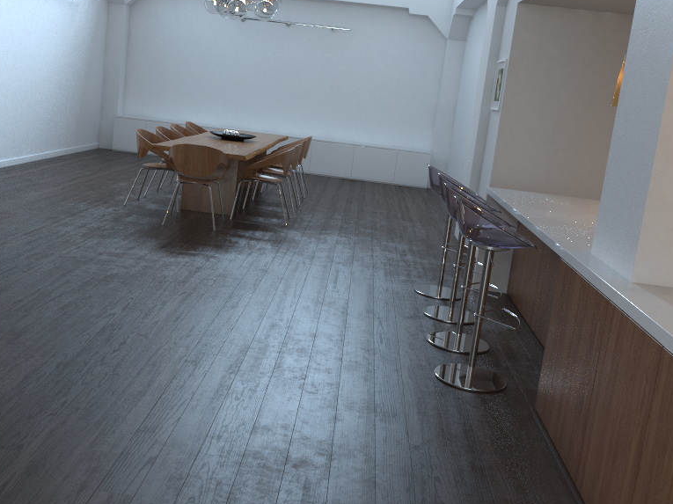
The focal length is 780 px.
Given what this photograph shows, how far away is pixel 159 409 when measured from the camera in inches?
139

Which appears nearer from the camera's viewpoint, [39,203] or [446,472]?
[446,472]

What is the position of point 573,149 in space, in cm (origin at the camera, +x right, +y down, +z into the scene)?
(229, -100, 764)

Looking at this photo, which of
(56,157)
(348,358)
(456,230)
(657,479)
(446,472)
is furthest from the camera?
(56,157)

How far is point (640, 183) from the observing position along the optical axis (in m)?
3.33

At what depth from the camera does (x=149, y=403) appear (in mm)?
3576

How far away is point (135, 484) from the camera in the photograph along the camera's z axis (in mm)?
2879

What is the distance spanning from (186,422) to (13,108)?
817 centimetres

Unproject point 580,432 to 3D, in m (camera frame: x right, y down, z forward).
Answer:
(1.01, 0.75, 3.35)

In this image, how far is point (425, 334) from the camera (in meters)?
5.17

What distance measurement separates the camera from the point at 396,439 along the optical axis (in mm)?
3555

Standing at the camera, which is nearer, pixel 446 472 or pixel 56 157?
pixel 446 472

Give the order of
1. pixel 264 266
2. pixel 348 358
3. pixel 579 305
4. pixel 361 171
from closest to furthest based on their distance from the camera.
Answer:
1. pixel 579 305
2. pixel 348 358
3. pixel 264 266
4. pixel 361 171

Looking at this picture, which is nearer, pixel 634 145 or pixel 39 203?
pixel 634 145

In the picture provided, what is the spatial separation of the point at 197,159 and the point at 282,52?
6.62m

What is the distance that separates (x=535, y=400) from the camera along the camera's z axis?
4.26 meters

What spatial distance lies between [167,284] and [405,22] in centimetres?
923

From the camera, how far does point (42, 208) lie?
7.74 m

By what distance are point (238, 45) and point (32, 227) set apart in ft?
25.2

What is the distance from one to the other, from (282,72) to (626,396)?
38.0ft

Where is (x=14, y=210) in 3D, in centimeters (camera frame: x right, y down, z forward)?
(-314, -40, 744)

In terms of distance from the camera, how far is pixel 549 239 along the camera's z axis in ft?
13.9

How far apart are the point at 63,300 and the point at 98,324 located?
1.64 feet
